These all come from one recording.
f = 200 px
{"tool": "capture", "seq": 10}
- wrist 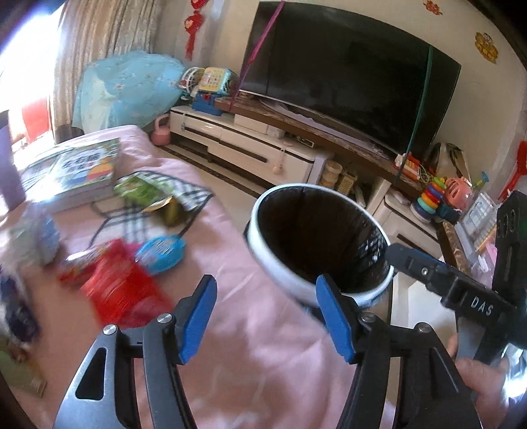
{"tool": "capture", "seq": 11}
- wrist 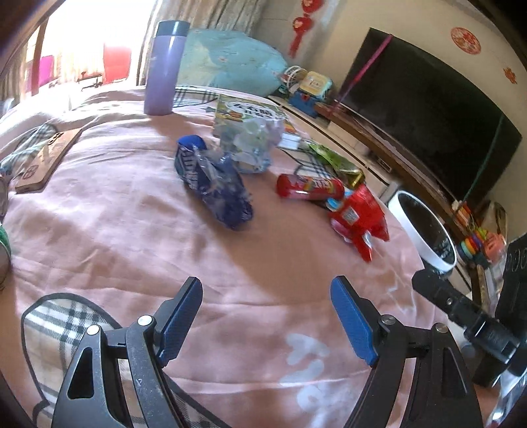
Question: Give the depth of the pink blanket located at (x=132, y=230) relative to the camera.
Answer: 179 mm

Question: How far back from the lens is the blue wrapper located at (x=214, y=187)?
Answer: 214 mm

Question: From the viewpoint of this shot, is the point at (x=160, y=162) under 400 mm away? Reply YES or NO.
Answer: YES

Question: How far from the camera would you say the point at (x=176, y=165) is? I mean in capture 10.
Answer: 353 mm

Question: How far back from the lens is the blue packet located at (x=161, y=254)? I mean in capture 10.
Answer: 191 mm

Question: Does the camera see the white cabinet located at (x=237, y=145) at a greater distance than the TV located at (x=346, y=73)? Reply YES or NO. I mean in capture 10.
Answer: YES

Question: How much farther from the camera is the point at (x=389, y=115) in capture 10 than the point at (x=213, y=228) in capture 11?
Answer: 596 mm

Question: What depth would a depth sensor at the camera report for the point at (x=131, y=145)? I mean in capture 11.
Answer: 267 mm

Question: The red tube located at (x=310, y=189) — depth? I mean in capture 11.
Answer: 291 mm

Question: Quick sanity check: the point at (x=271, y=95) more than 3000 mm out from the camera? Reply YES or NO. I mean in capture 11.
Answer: NO

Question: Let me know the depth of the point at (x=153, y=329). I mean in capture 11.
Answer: 66 mm

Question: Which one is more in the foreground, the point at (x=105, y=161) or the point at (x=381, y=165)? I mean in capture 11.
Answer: the point at (x=105, y=161)

